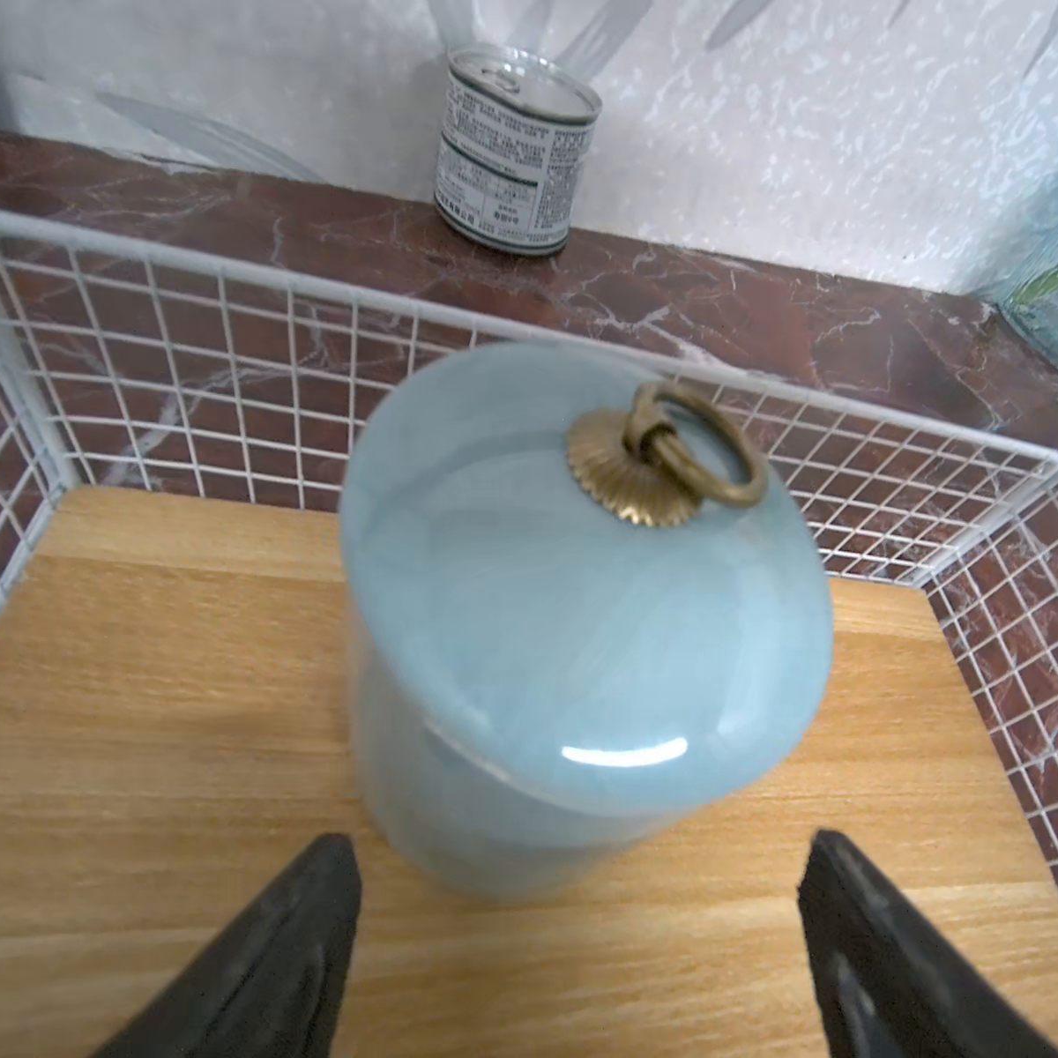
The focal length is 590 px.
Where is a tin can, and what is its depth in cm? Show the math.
Position in the image: (522, 112)
Edges: (442, 133), (579, 167)
Apparent size = sqrt((579 - 442)^2 + (167 - 133)^2) = 141 px
Actual size: about 6.6 cm
Depth = focal length * actual size / apparent size = 590 * 6.6 / 141 = 27.6 cm
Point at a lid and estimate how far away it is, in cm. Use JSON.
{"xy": [610, 655], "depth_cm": 7.0}
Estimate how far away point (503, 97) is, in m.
0.261
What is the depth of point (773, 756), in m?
0.075
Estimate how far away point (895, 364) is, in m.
0.378
